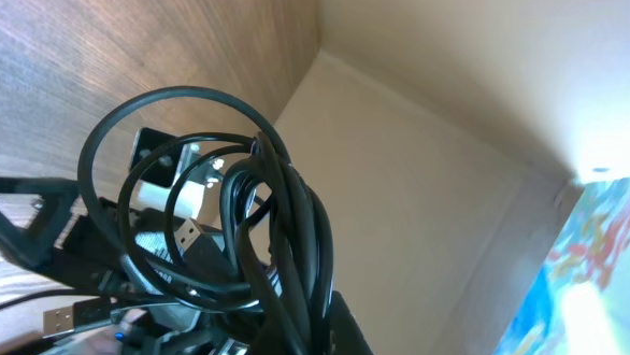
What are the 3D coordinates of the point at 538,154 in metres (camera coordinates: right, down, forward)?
(0.534, -0.055, 0.831)

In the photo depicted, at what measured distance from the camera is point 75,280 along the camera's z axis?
23.0cm

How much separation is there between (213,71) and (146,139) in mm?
278

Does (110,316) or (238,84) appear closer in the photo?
(110,316)

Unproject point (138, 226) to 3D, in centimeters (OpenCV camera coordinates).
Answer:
(-12.7, 3.5, 24.8)

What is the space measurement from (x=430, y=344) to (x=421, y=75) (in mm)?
674

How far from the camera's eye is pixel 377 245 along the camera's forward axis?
91.8cm

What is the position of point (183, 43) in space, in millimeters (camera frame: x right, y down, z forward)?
(-159, -162, 422)

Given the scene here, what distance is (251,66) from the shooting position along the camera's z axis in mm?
621

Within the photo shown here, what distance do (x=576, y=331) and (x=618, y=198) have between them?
860 mm

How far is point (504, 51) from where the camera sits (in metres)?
0.58

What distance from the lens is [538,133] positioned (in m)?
0.75

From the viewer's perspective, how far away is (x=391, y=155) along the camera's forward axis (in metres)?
0.92

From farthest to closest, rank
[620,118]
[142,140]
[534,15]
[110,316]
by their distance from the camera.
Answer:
[620,118] > [534,15] > [142,140] > [110,316]

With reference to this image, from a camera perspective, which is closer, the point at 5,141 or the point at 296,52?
the point at 5,141

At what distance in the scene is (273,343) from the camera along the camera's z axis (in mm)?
64

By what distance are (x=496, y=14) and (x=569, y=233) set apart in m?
2.18

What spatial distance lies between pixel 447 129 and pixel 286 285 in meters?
0.91

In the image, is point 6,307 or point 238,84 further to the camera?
point 238,84

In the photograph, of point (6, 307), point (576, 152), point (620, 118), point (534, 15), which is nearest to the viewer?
point (6, 307)

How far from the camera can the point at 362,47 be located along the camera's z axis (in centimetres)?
81.6

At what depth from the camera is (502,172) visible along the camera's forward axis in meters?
0.89

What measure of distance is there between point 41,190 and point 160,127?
267 mm
